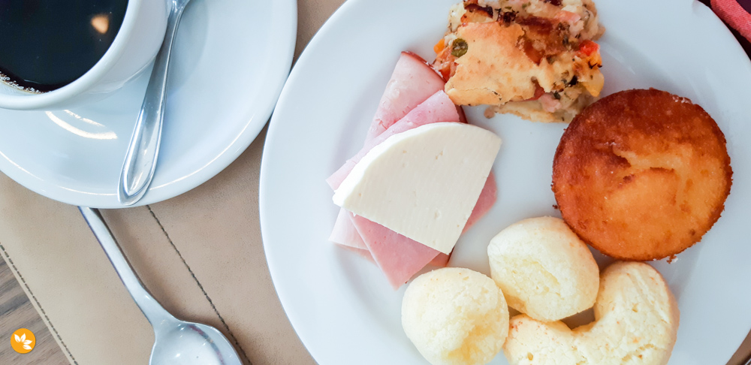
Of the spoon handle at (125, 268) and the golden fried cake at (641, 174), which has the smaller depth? That would be the golden fried cake.
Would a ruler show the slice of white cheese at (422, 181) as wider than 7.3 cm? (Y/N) N
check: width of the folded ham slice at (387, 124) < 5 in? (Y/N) Y
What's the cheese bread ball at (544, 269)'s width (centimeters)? Somewhere near 5 cm.
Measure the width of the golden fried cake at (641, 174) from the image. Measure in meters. 0.07 m
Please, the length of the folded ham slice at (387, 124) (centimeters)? About 10 cm.
